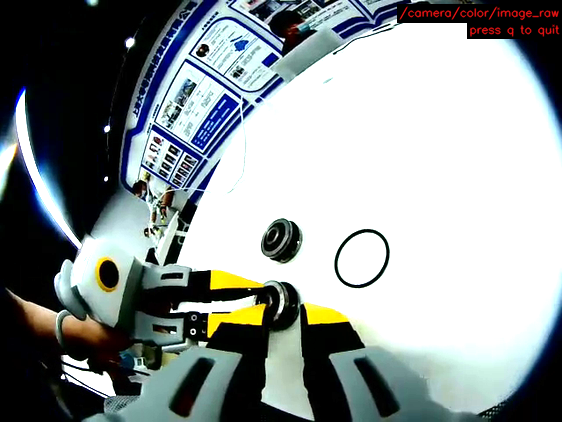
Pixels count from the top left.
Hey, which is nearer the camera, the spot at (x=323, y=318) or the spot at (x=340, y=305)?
the spot at (x=323, y=318)
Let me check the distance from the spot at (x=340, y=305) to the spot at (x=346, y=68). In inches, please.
21in
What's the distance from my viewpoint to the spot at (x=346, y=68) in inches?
14in
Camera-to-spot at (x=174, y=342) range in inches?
4in
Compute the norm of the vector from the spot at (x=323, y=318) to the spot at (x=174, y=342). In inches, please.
5in
